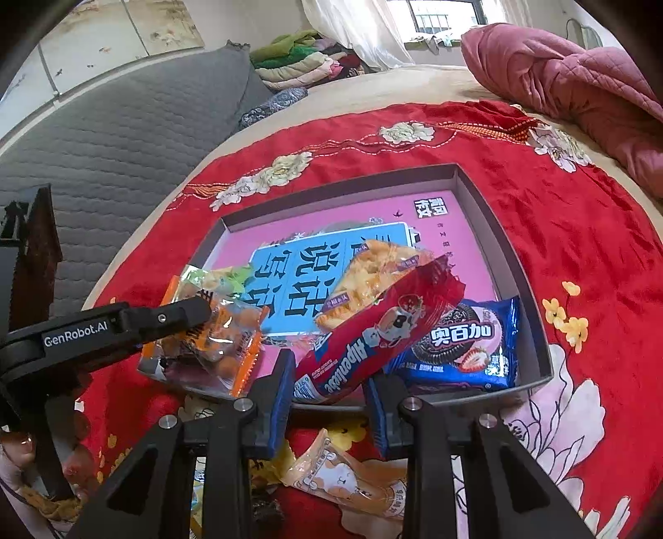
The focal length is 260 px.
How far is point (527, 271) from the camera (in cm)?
14.6
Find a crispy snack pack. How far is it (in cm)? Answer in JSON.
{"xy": [378, 264], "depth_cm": 16.2}
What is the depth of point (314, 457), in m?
0.111
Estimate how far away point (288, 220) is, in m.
0.295
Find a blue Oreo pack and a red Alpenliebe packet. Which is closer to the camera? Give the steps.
Blue Oreo pack: pixel (470, 348), depth ≈ 11.2 cm
Red Alpenliebe packet: pixel (408, 309), depth ≈ 8.2 cm
Compare the depths: 8.2 < 11.2
Closer: red Alpenliebe packet
